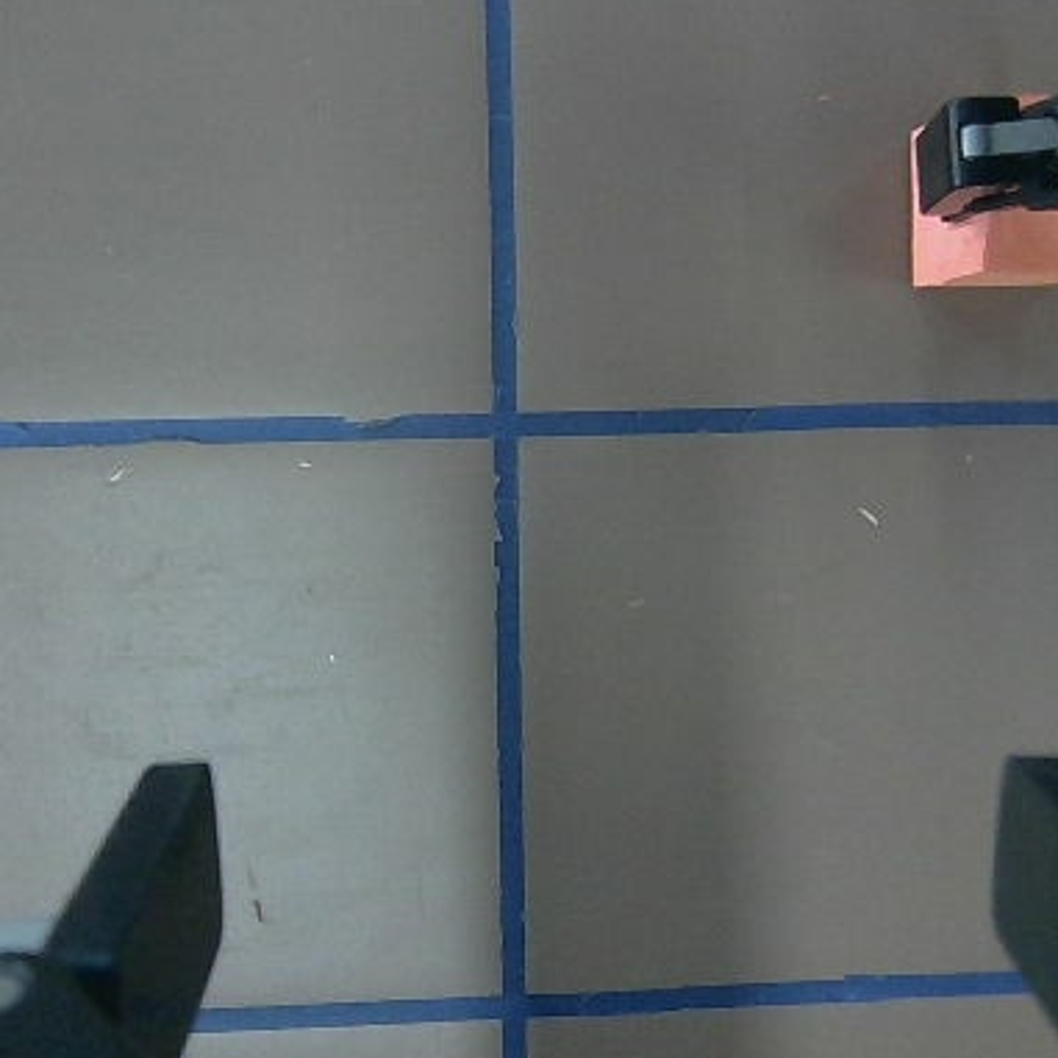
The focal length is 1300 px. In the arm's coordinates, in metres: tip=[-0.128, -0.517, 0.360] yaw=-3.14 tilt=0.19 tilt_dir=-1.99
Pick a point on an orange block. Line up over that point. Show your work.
Orange block: pixel (1009, 248)
Spot straight below the gripper: (492, 542)
Offset right in the picture ~ 0.182 m
Offset up in the picture ~ 0.107 m
Picture right, in the arm's axes = (cos(yaw), sin(yaw)) = (cos(-3.14), sin(-3.14)) = (-1.000, -0.002)
Picture up, in the arm's axes = (-sin(yaw), cos(yaw)) = (0.002, -1.000)
Move = offset right * picture right + offset up * picture up = 0.182 * (-1.000, -0.002) + 0.107 * (0.002, -1.000) = (-0.182, -0.107) m
Target = tip + move = (-0.128, -0.517) + (-0.182, -0.107) = (-0.310, -0.624) m
Distance to move = sqrt((-0.182)**2 + (-0.107)**2) = 0.211 m
Lined up before moving (within 0.02 m)? 0.211 >= 0.02, so no
